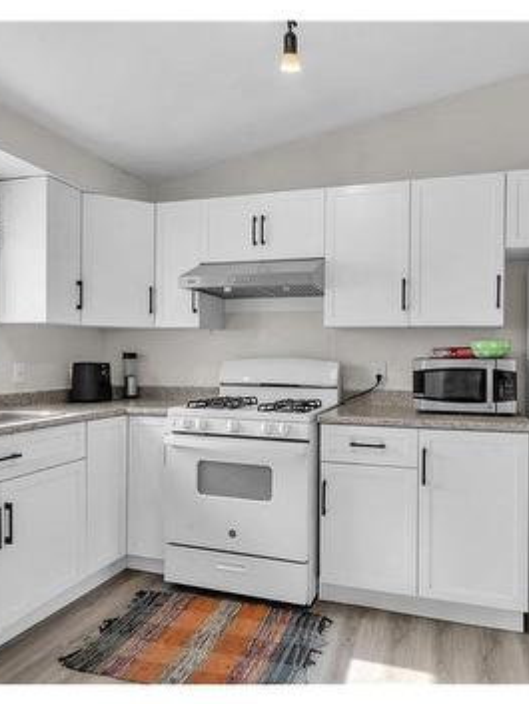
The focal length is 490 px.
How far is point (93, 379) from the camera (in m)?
3.092
